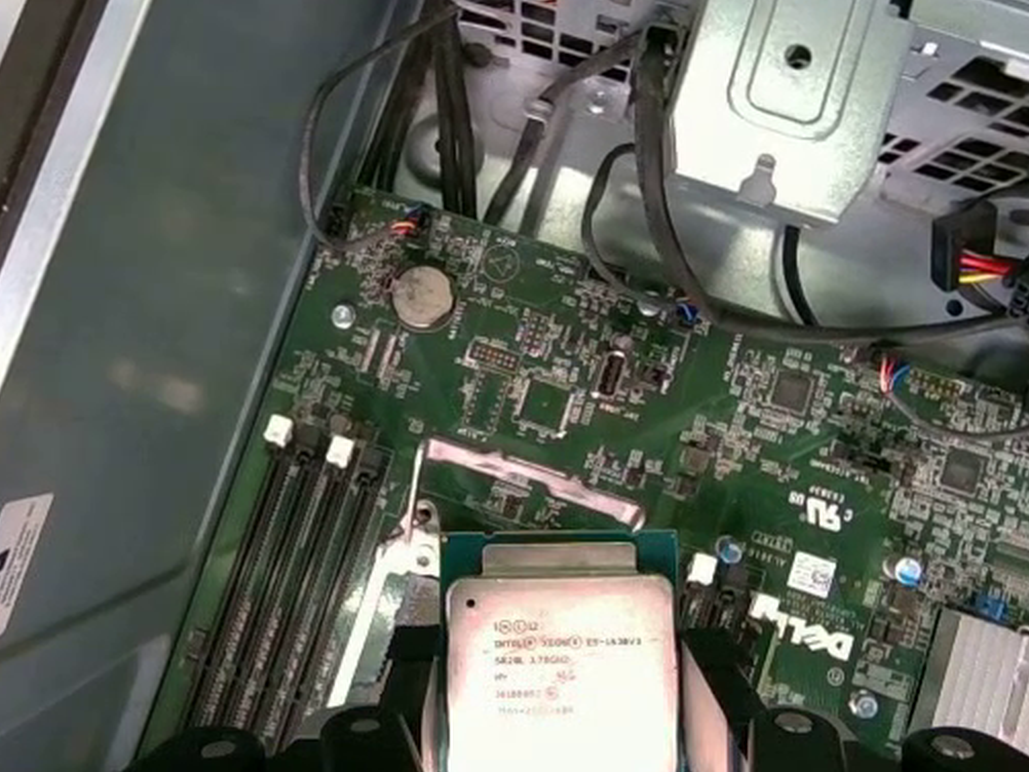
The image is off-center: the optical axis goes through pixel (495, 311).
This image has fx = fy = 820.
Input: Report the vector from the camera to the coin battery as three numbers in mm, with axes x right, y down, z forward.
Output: (-23, -6, 265)
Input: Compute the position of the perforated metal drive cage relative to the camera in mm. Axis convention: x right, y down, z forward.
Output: (74, -65, 190)
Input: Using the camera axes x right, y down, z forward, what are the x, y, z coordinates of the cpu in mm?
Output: (11, 66, 149)
